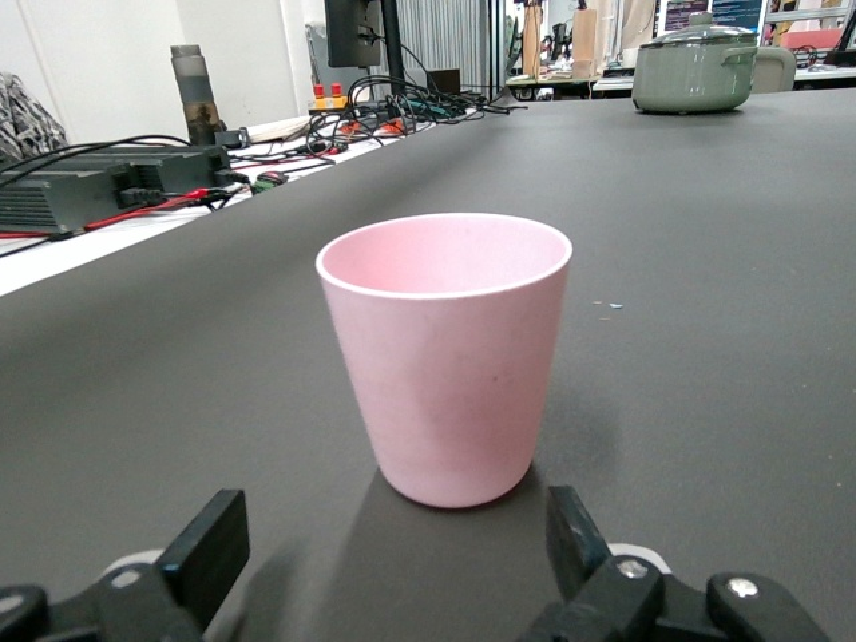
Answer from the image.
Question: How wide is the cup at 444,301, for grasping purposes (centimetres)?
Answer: 6.4 centimetres

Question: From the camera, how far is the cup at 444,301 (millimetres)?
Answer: 124 millimetres

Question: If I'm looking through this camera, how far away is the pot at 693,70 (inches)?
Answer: 41.8 inches

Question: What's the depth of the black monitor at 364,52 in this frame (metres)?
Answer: 1.339 metres

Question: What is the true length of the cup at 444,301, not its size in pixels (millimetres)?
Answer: 99 millimetres

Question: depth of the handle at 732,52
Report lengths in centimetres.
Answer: 103.0 centimetres

